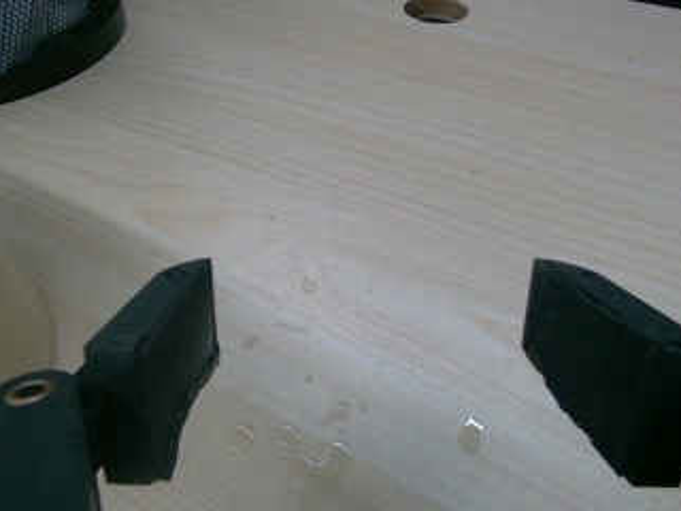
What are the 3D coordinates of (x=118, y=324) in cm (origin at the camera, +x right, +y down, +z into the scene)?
(-3.3, 1.0, 6.8)

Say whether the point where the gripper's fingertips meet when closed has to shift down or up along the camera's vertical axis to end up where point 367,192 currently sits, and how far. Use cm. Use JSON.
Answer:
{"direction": "up", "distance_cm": 3.7}

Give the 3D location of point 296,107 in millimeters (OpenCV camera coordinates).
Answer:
(-26, -87, 273)

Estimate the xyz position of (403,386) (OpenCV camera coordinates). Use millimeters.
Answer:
(22, 47, 165)

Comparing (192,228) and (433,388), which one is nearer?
(433,388)

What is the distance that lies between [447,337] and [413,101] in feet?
0.522

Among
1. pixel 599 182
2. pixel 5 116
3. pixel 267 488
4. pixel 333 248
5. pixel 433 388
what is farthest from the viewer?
pixel 5 116

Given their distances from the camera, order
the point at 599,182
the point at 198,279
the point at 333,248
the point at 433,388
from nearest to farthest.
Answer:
1. the point at 198,279
2. the point at 433,388
3. the point at 333,248
4. the point at 599,182

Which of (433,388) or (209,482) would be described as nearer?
(209,482)

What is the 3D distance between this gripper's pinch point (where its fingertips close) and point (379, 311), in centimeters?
7.4

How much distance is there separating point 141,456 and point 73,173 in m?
0.213

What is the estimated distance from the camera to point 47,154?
24.4cm

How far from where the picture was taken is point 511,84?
291 millimetres

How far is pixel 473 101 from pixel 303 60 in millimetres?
114

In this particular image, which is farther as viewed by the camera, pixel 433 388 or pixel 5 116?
pixel 5 116

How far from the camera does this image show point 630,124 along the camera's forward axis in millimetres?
265

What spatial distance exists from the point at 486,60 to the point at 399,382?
0.237 m

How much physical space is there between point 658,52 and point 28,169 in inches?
15.73

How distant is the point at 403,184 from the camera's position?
0.231 metres

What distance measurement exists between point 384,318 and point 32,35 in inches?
11.62

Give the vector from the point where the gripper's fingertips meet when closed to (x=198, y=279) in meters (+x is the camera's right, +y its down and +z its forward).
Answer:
(-0.033, -0.002, -0.026)

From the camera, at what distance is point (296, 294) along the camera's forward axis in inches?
7.44

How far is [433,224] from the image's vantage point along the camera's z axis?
0.214m

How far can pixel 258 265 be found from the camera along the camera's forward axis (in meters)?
0.198

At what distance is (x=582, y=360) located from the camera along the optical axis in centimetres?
8.3

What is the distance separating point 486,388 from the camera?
0.165 m

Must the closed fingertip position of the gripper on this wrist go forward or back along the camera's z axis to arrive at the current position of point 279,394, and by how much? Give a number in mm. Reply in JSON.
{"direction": "forward", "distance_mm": 50}
